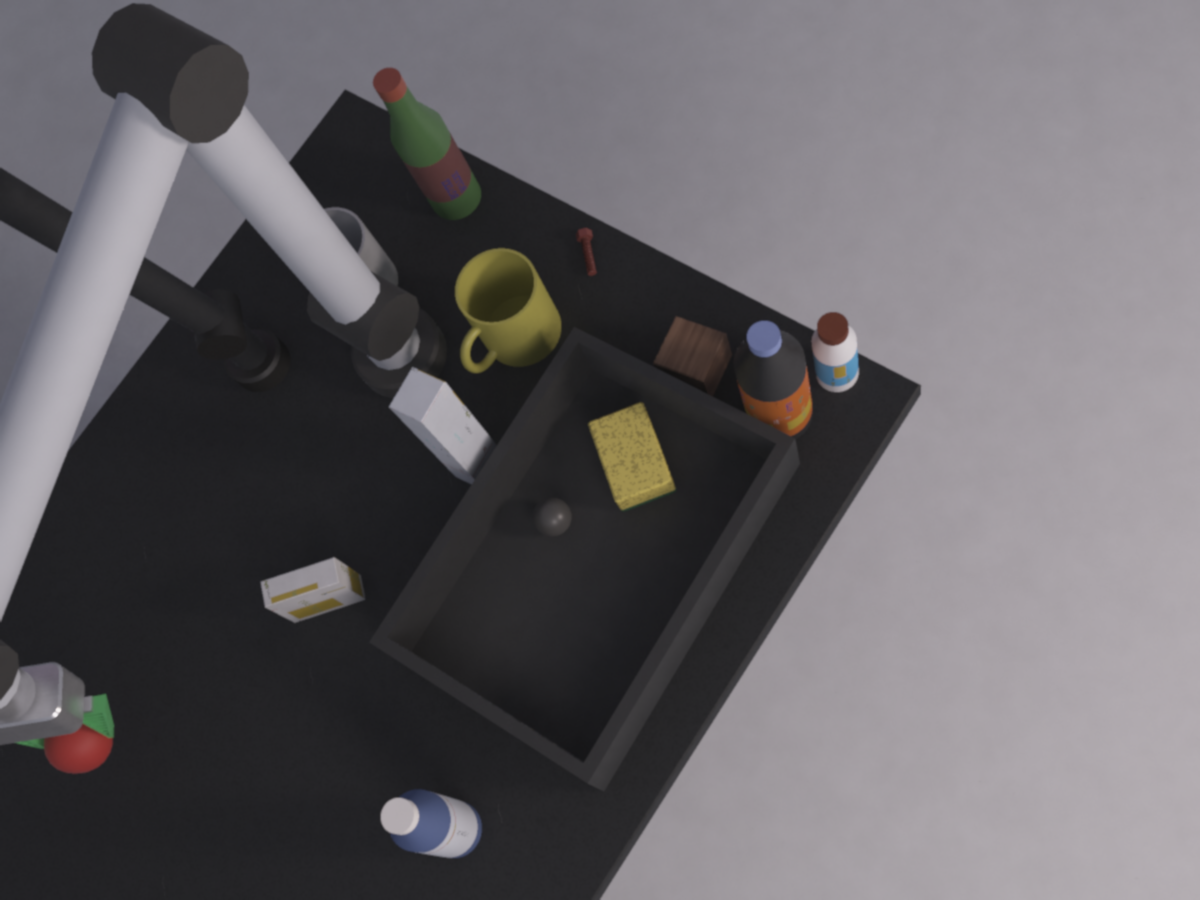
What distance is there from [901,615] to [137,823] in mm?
1122

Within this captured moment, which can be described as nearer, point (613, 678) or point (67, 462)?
point (613, 678)

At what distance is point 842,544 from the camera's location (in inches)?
80.35

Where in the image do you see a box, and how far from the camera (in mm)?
(313, 590), 1335 mm

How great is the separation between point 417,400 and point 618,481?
233mm

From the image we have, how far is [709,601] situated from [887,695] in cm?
76.1

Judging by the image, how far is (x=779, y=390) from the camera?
1.24 metres

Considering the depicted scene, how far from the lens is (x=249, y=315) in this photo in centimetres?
155.0

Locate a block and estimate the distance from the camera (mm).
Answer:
(694, 355), 1355 mm

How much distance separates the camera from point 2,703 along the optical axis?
1145 millimetres

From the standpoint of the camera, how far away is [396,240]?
1543mm

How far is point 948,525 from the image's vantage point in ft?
6.62

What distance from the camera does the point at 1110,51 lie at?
2.23 m

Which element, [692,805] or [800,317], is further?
[800,317]

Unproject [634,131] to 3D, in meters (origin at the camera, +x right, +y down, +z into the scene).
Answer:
(0.061, -0.567, 2.367)

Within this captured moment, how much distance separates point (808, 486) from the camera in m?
1.34

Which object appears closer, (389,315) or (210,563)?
(389,315)

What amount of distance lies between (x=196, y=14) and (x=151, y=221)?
6.077ft

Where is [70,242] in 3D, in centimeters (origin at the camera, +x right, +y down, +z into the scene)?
(-40.0, -15.7, 100.4)
